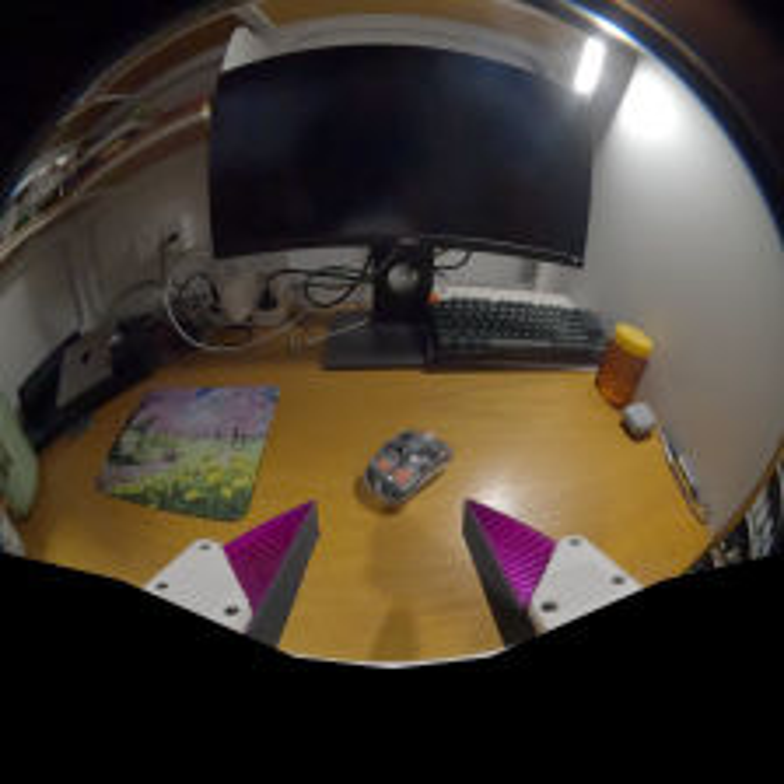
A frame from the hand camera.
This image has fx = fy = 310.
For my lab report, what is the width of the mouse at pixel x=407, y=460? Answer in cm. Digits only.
5.6

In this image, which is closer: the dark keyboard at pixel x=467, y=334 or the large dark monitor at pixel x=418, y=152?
large dark monitor

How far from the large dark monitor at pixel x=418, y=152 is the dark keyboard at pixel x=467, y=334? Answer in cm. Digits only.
27.3

